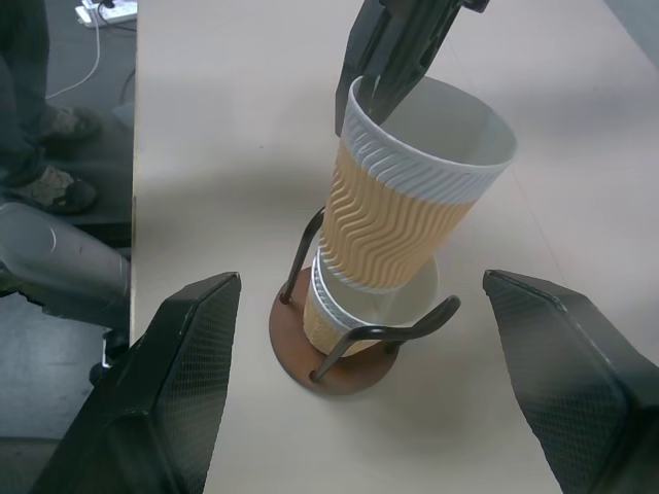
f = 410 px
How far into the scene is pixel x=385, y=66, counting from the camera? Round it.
around 16 centimeters

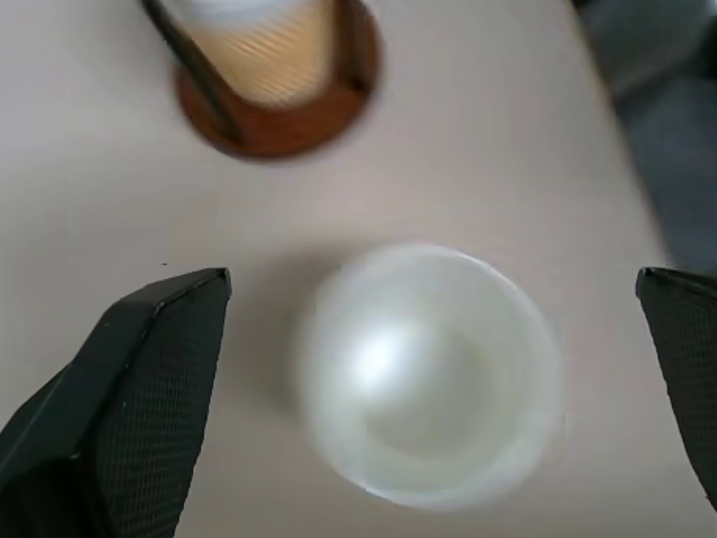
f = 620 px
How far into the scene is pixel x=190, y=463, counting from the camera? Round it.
around 8 centimeters

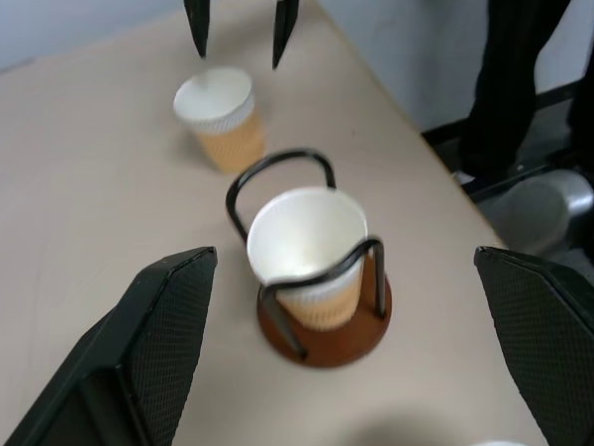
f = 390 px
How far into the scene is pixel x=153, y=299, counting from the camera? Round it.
around 7 centimeters

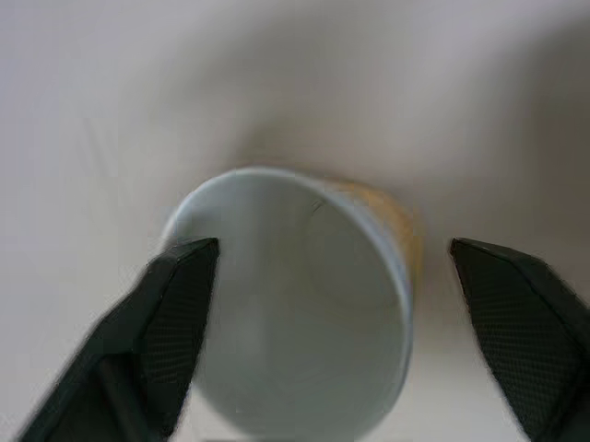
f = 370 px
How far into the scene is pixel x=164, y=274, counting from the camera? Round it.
around 7 centimeters

